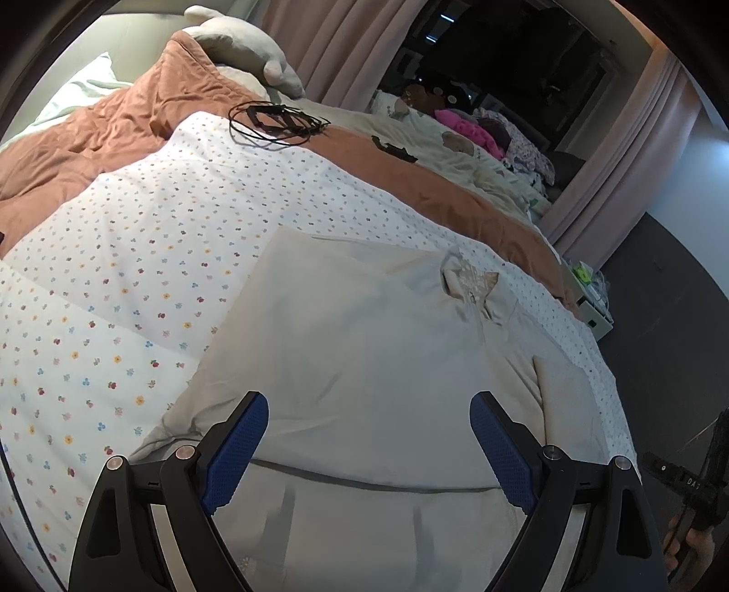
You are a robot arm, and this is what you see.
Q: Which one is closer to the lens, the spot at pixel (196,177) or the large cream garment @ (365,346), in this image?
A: The large cream garment @ (365,346), it seems.
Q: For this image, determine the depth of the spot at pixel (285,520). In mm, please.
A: 146 mm, roughly.
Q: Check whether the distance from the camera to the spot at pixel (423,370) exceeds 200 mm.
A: Yes
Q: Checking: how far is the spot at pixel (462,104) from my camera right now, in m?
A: 1.474 m.
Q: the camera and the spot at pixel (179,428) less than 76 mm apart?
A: No
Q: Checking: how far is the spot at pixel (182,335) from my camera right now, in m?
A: Estimated at 0.210 m.
